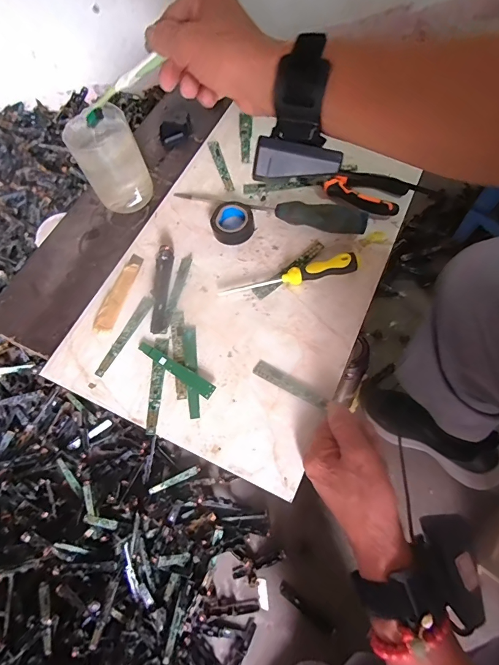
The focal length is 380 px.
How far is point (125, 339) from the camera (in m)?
0.414
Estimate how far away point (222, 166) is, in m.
0.514
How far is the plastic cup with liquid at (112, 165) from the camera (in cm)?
47.6
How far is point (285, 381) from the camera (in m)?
0.370
